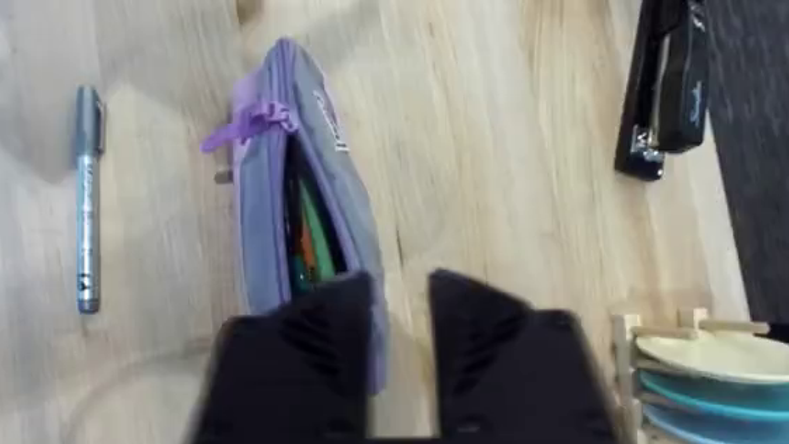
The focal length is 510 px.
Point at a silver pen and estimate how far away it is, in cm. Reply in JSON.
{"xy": [89, 106], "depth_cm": 32.4}
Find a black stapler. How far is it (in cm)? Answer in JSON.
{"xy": [666, 97], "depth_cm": 41.1}
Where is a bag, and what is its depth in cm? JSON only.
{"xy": [301, 196], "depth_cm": 29.0}
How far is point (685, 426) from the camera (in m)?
0.35
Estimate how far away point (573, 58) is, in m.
0.44
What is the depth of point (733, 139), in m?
1.58
